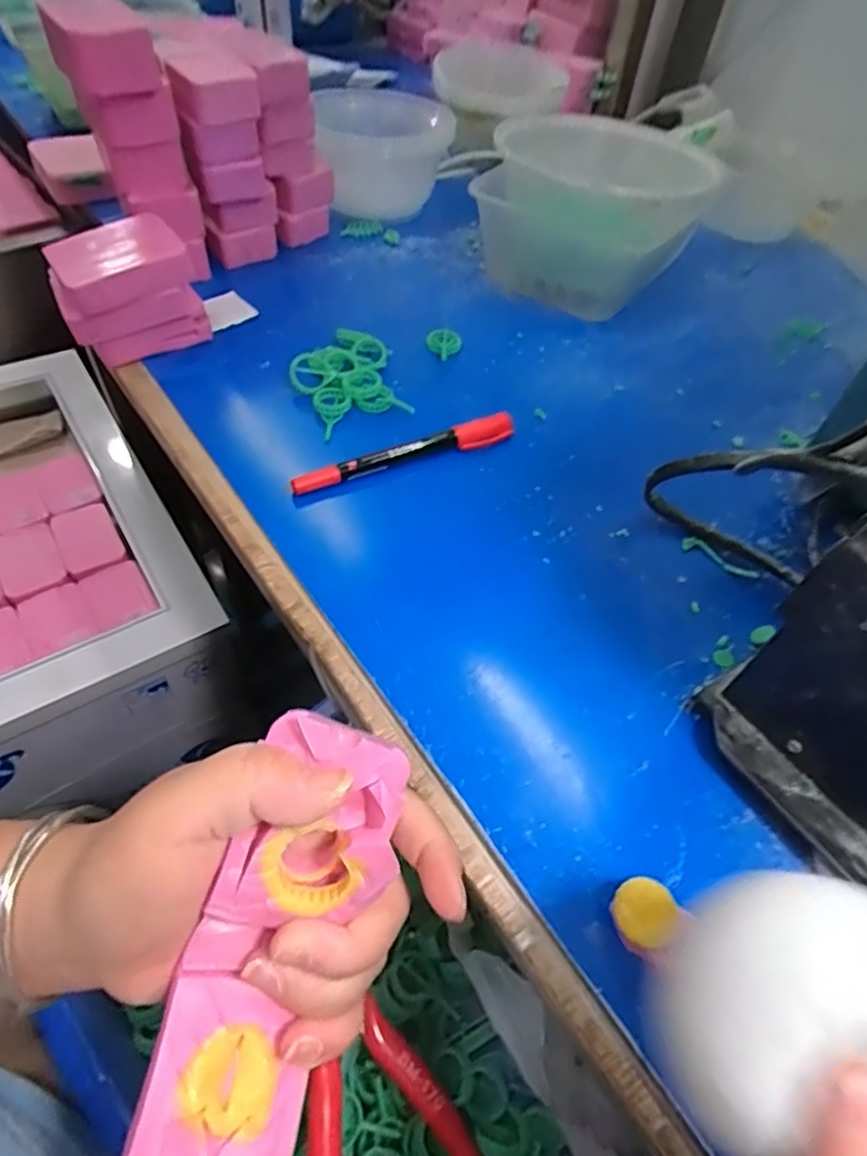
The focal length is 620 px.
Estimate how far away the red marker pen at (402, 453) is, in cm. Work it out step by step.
Opposite edges: (289, 486), (513, 424)
Real size across the view ≈ 13.3 cm
Size in the image = √((513 - 289)² + (486 - 424)²) = 232 px
Distance = focal length × real size / size in the image = 620 × 13.3 / 232 = 35.5 cm
